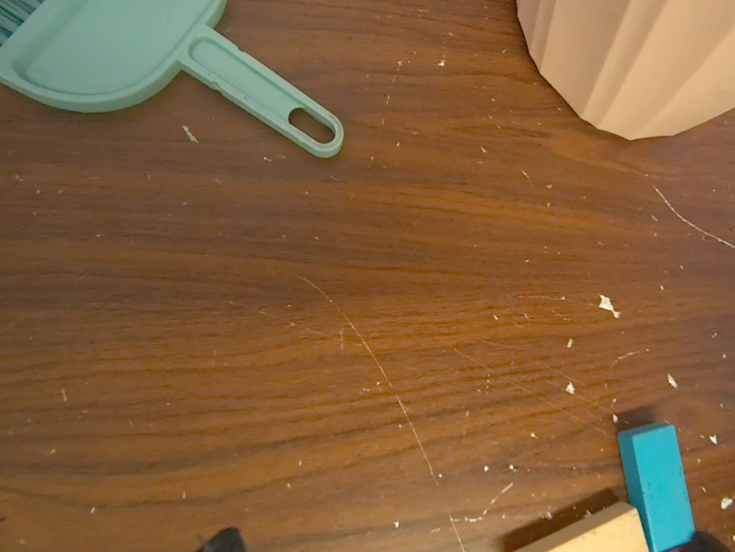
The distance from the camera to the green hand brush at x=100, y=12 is 23 cm.
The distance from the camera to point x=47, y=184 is 22 cm.
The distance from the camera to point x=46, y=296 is 22 cm.
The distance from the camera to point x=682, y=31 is 17 cm.
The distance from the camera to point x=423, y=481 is 22 cm.
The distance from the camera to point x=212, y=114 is 24 cm.
